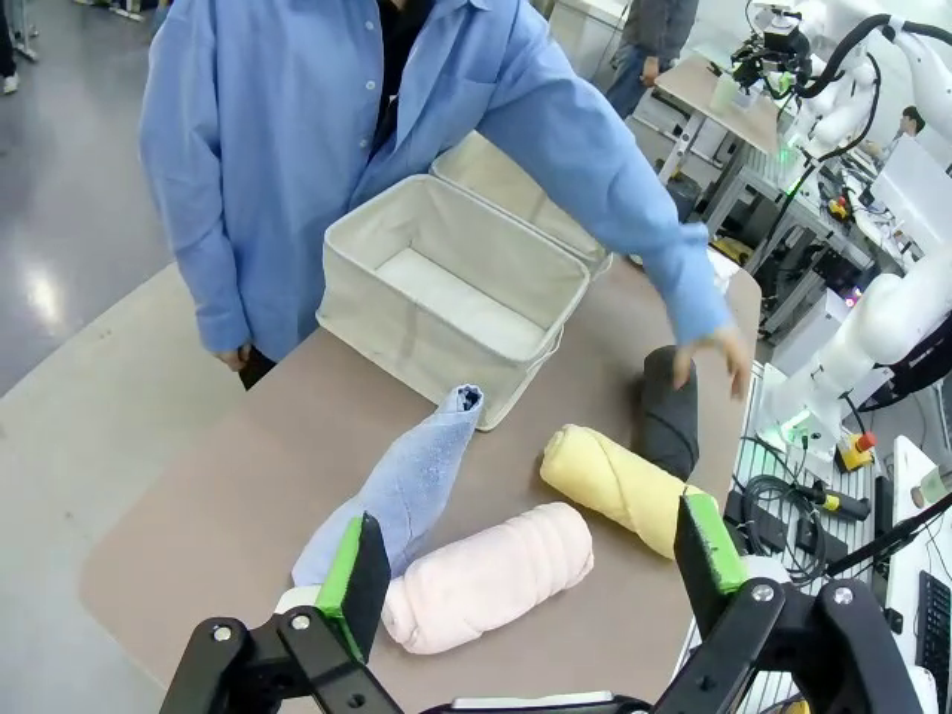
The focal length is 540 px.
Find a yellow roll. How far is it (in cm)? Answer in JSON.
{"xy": [597, 472], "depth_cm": 58.4}
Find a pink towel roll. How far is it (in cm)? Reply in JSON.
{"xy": [478, 583], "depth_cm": 46.5}
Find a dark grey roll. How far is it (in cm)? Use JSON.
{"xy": [665, 439], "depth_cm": 64.6}
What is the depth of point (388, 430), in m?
0.618
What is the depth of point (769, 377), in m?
1.117
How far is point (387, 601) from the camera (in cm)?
44.5
